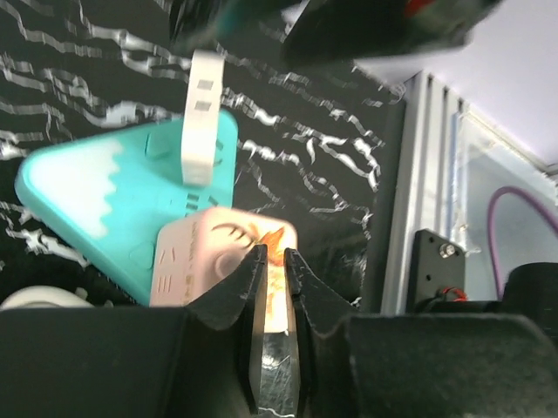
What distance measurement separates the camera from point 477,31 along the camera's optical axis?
1.220 feet

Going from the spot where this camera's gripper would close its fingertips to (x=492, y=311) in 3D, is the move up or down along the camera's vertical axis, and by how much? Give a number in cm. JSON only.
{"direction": "down", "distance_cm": 5.8}

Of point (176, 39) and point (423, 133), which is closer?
point (176, 39)

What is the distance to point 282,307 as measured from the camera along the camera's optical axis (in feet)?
0.547

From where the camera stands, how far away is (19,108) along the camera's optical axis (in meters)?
0.211

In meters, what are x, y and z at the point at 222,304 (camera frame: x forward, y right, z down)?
(0.082, -0.014, 0.022)

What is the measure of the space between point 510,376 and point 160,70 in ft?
0.939

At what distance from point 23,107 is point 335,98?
25.9 centimetres

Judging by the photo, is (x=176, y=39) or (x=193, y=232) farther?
(x=193, y=232)

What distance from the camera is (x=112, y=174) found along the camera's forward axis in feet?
0.607

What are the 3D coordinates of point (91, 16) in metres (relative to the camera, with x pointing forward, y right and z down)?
(0.247, -0.138, -0.144)

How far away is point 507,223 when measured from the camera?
43.3cm

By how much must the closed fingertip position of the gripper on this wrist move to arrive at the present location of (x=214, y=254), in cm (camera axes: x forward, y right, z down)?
(0.0, -2.7, -0.1)

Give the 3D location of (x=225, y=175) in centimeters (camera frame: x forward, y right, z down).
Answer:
(23.2, -3.7, -2.5)

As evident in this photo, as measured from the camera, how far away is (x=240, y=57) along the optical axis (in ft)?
0.986

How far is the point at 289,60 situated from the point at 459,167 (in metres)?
0.319

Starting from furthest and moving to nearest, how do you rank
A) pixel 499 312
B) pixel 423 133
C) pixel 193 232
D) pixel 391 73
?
pixel 391 73, pixel 423 133, pixel 499 312, pixel 193 232

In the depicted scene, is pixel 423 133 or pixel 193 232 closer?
pixel 193 232

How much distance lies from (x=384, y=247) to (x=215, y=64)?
0.237 meters

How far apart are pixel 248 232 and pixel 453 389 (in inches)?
5.38

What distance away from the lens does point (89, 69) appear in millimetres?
237

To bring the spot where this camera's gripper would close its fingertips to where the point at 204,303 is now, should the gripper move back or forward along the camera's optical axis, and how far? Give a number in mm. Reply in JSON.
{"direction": "back", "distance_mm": 66}

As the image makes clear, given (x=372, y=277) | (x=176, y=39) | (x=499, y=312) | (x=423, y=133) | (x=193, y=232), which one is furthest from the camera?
(x=423, y=133)

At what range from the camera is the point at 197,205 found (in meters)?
0.213

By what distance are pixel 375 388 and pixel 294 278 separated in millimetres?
67

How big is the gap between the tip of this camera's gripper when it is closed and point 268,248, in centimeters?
2.0

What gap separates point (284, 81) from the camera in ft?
1.042
